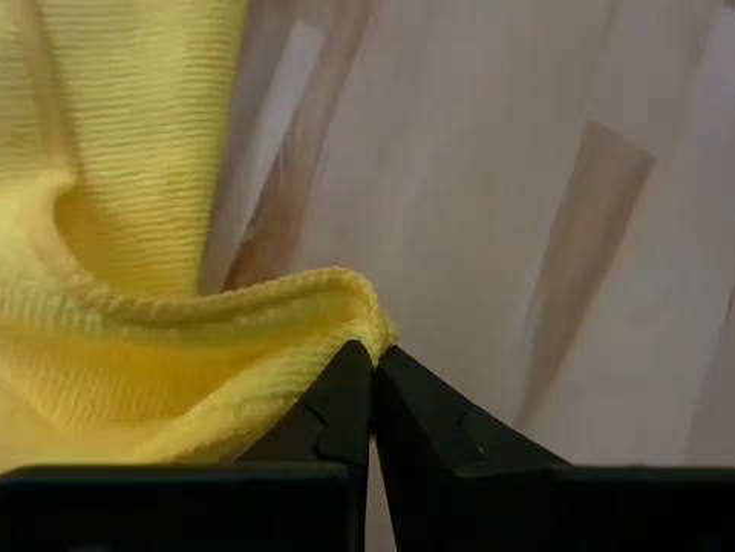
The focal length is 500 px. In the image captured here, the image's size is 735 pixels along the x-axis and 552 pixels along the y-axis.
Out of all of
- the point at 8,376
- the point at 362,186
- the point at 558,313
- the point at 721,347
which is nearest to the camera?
the point at 8,376

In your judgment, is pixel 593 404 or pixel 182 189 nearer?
pixel 182 189

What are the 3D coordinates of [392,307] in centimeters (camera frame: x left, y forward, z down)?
(-0.8, 15.6, 1.0)

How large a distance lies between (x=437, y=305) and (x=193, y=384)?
0.261ft

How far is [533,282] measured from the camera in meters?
0.173

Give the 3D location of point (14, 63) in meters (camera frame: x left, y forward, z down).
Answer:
(0.087, 0.115, -0.052)

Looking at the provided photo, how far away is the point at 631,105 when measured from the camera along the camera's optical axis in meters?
0.187

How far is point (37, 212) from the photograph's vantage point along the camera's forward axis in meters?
0.110

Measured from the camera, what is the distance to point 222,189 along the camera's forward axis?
14.0 cm

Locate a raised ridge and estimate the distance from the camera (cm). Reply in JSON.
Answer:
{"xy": [146, 315], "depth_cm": 10.8}

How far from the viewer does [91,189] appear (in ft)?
0.402

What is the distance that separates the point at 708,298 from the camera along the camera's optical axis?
0.198 metres

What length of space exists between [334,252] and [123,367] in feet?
0.220

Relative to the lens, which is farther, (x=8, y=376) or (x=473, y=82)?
(x=473, y=82)

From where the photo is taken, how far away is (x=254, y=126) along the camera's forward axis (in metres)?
0.143

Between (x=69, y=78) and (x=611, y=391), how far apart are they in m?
0.198

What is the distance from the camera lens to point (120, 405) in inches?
4.50

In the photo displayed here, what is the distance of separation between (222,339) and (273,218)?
0.044m
